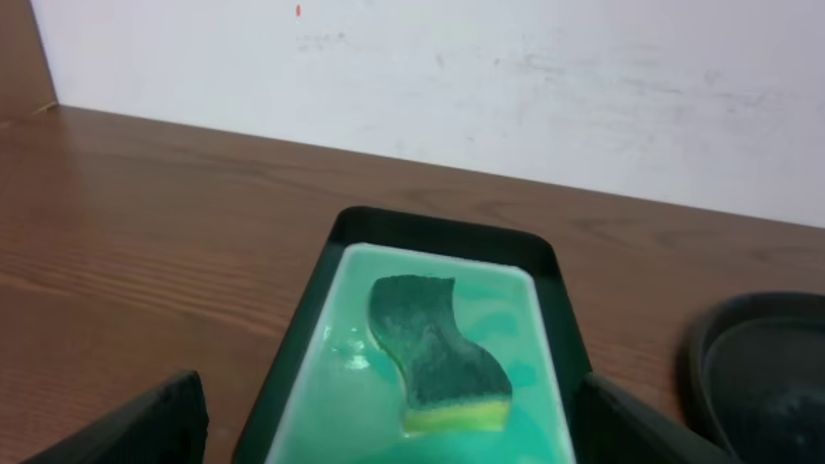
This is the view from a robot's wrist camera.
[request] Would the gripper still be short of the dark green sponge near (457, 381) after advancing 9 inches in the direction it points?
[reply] No.
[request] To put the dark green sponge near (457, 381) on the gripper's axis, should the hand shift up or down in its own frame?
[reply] Down.
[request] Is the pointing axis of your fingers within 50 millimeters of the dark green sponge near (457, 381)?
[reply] No.
